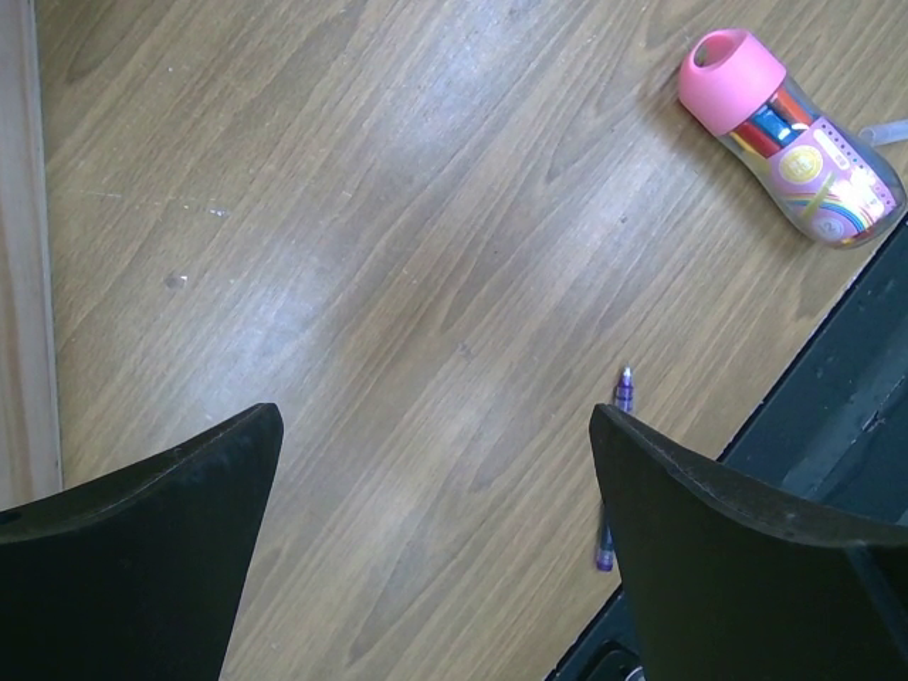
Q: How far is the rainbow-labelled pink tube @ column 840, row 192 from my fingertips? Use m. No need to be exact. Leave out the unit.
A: 0.26
